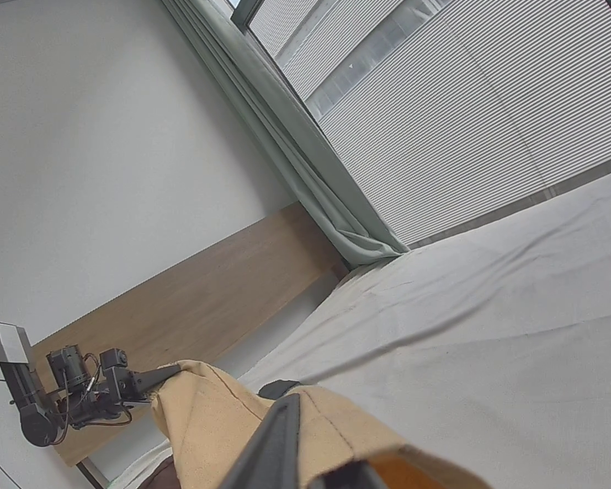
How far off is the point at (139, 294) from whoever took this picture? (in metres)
I'd estimate 0.934 metres.

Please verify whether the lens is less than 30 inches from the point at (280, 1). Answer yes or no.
no

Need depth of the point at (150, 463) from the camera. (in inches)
I'd estimate 25.2 inches.

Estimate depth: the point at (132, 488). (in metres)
Depth: 0.547 metres.

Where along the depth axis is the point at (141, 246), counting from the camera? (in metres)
Close to 1.053 metres.

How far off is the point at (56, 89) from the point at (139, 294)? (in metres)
Best guess: 1.122 metres.

